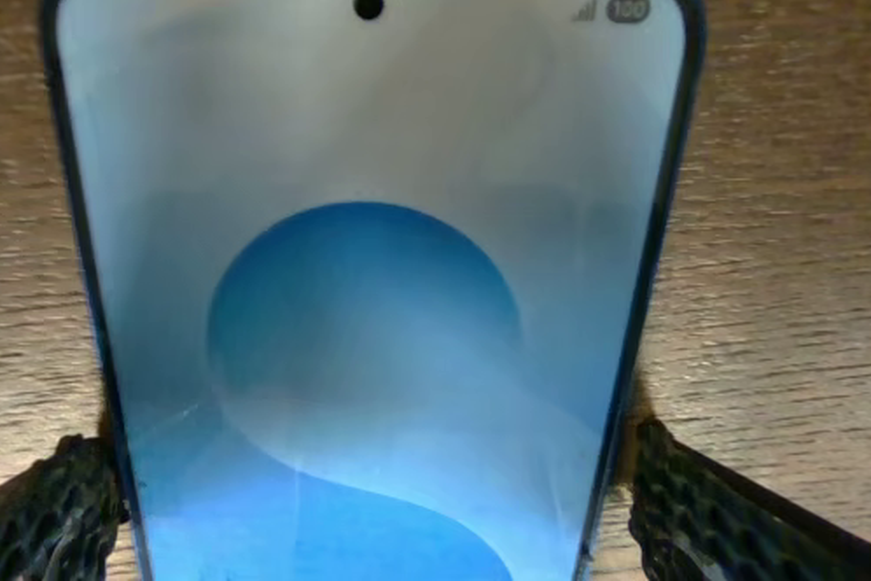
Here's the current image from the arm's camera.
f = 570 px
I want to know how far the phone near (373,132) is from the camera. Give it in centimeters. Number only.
7

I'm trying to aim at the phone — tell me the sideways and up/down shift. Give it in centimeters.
left: 0, up: 6

